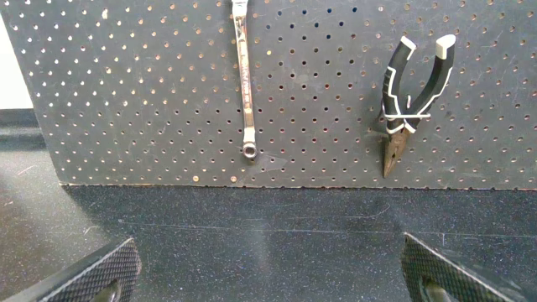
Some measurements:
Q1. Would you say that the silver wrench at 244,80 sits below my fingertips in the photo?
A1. no

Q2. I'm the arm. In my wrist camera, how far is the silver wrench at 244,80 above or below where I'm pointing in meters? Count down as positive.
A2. -0.009

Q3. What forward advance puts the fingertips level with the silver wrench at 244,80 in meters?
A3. 0.241

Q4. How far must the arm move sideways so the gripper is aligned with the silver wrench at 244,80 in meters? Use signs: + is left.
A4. 0.036

